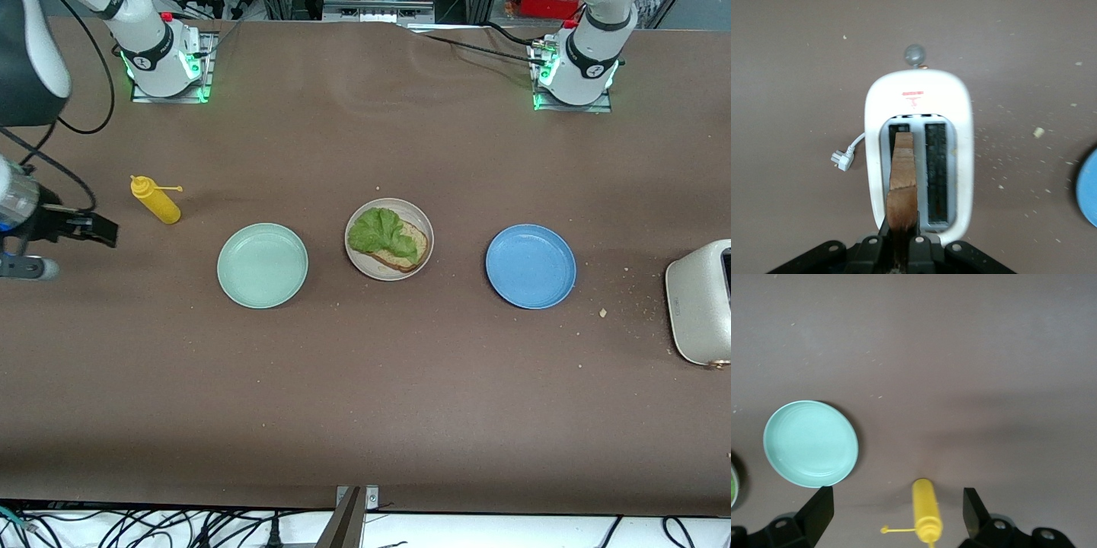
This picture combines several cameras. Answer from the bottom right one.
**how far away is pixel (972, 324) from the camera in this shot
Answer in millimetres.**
441 mm

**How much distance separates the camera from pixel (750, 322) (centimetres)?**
43.7 cm

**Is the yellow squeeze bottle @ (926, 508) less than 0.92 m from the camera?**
Yes

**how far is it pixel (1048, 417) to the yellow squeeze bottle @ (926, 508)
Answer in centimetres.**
32.9 cm

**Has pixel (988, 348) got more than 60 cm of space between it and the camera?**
No

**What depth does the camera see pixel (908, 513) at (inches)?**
21.2 in

